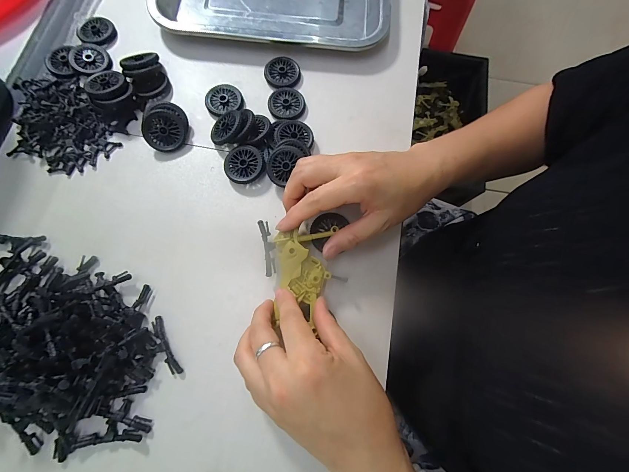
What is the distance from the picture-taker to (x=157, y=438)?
22.5 centimetres

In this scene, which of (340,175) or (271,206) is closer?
(340,175)

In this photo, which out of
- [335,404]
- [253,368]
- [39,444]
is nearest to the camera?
[335,404]

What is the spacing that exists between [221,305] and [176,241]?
2.86 inches

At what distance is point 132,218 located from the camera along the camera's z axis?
273 millimetres

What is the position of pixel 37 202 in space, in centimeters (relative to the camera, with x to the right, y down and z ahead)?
(-25.9, -3.1, 27.3)

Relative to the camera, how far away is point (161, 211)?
0.906 ft

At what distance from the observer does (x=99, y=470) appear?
0.217 meters

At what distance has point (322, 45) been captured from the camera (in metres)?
0.313

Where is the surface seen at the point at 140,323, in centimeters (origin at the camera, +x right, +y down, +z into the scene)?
(-14.5, 7.4, 24.5)

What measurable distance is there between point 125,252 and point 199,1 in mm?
304

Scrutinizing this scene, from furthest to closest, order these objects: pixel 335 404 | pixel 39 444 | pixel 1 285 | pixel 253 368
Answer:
1. pixel 1 285
2. pixel 39 444
3. pixel 253 368
4. pixel 335 404

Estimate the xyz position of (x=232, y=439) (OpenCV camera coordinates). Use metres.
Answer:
(-0.064, 0.158, 0.227)

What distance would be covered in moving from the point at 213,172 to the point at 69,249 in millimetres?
144

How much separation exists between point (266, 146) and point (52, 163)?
0.206 meters

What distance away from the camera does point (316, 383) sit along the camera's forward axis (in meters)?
0.163

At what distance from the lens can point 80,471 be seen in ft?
0.709

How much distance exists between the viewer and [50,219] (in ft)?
0.882

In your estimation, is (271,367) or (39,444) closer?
(271,367)

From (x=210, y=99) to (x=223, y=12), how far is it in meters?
0.126

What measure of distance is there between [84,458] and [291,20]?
18.10 inches

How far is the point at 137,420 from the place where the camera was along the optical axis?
225 millimetres

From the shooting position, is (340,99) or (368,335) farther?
(340,99)
